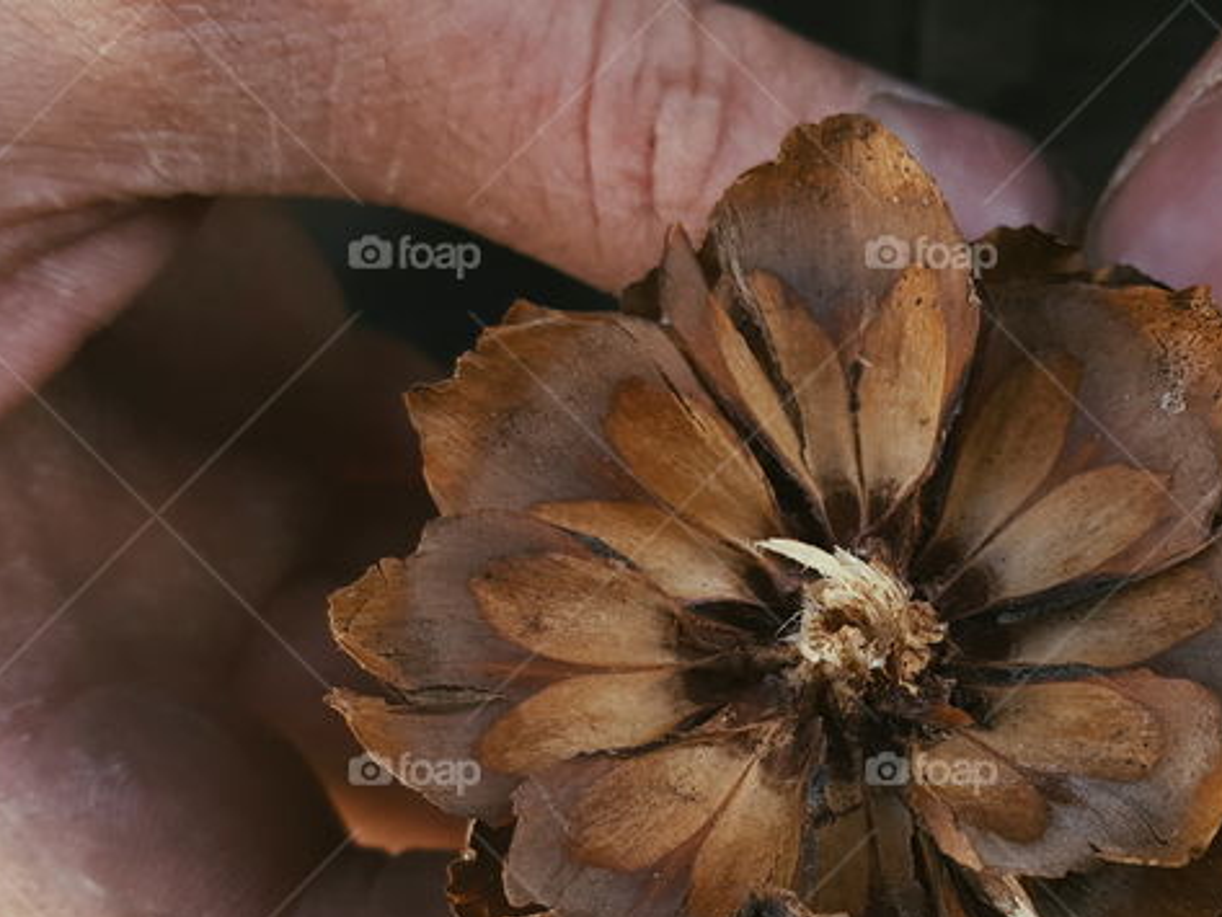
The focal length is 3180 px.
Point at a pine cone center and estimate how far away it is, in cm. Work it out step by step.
Position in the image: (859, 623)
Edge pixels: (773, 538), (915, 688)
Apparent size = √((915 - 773)² + (688 - 538)²) = 207 px
Actual size ≈ 1.3 cm
Distance from the camera = focal length × actual size / apparent size = 3180 × 1.3 / 207 = 20.0 cm
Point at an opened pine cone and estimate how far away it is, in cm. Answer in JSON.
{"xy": [843, 636], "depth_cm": 19.8}
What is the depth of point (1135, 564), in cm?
20.1
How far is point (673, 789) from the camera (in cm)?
20.1
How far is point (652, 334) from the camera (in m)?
0.202
